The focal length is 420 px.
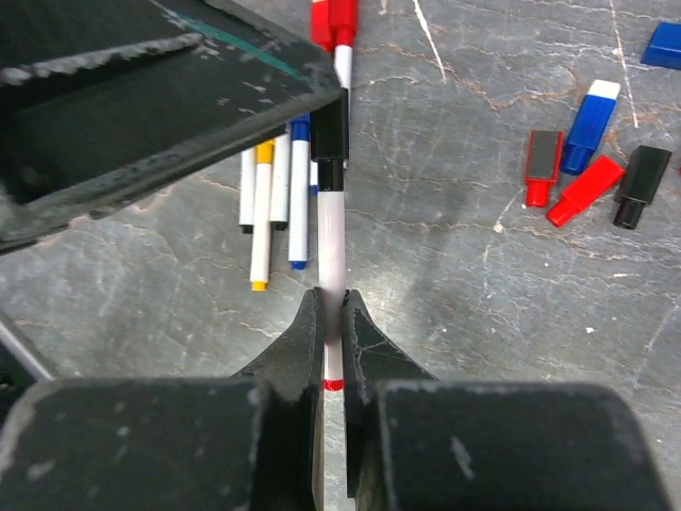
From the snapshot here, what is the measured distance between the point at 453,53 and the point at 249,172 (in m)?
0.127

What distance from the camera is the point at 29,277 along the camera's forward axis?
12.28 inches

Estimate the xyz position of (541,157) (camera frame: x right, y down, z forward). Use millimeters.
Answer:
(89, -44, 183)

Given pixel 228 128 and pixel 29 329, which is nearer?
pixel 228 128

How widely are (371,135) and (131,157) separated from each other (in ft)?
0.516

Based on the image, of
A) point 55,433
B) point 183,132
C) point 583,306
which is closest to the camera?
point 55,433

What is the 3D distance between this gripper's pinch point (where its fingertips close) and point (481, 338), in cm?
8.8

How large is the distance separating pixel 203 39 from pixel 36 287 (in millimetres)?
301

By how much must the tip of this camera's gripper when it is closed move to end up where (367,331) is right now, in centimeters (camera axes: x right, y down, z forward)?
(0.9, 0.2, -4.6)

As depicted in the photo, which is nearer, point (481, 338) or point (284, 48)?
point (284, 48)

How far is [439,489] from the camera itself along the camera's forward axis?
0.030 metres

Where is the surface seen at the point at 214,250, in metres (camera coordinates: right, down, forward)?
(-0.077, -0.004, 0.255)

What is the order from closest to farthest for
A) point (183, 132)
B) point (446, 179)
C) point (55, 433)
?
point (55, 433) → point (183, 132) → point (446, 179)

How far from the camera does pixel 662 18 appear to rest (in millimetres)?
181

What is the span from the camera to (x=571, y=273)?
18.7 centimetres

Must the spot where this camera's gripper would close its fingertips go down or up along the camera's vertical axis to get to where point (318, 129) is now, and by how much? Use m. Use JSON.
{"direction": "up", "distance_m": 0.058}

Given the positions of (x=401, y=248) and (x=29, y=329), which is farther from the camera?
(x=29, y=329)

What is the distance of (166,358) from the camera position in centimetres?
26.3

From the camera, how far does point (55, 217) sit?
2.93 inches

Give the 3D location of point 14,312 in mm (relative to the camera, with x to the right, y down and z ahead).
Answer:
(-250, 43, 315)

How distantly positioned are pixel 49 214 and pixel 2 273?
1.078 feet

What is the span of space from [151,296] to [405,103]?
197 millimetres

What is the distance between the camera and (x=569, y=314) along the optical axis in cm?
18.7

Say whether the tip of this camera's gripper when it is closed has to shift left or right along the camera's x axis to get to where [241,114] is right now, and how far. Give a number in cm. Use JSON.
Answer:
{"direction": "left", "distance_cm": 2.1}

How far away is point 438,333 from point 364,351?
0.410 ft

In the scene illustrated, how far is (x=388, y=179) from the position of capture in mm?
219

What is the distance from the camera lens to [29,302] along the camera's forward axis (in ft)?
1.018
